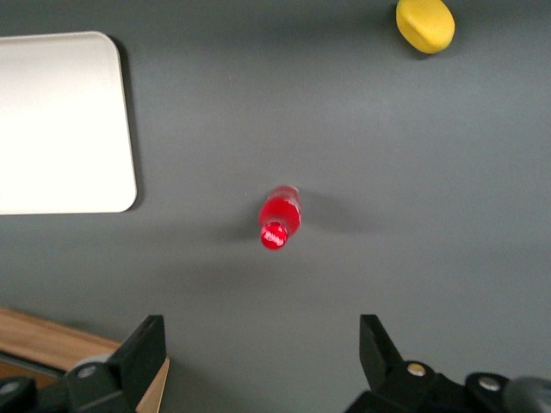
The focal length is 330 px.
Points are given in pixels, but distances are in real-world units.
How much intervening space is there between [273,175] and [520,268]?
406 millimetres

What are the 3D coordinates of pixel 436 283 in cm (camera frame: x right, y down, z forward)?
(24.7, 12.1, 52.1)

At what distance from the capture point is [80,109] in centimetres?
50.6

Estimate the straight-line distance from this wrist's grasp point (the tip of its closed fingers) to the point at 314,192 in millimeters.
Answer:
364

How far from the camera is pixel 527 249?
0.500 m

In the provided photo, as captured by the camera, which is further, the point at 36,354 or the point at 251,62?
the point at 36,354

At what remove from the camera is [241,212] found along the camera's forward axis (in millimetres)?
520

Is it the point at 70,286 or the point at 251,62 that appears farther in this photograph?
the point at 70,286

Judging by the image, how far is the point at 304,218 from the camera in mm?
515

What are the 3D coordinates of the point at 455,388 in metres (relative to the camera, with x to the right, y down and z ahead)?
(0.050, 0.052, 0.093)

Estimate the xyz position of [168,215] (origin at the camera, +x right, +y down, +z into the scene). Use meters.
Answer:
(-0.178, 0.014, 0.530)

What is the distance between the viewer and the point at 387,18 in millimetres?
449

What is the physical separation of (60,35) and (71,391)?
1.846 feet

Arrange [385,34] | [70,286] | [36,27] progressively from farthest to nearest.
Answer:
[70,286] → [36,27] → [385,34]

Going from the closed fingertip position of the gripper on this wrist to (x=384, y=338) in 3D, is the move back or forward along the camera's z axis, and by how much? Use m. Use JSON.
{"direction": "back", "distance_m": 0.043}

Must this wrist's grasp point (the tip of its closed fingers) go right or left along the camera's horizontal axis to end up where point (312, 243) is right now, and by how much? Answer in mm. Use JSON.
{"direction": "right", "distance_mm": 62}

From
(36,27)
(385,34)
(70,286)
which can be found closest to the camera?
(385,34)

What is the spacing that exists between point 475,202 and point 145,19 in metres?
0.553

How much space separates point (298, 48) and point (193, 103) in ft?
0.563

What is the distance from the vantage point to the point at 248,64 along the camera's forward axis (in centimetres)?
47.5

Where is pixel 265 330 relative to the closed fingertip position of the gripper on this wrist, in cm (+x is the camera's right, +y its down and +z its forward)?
(-1.4, 15.6, 40.5)

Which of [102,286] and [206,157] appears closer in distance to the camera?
[206,157]

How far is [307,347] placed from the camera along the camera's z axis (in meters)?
0.561

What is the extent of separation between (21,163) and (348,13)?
553mm

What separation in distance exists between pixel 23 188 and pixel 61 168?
3.07 inches

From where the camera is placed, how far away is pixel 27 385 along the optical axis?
9.9cm

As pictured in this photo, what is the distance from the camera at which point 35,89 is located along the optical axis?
1.656 ft
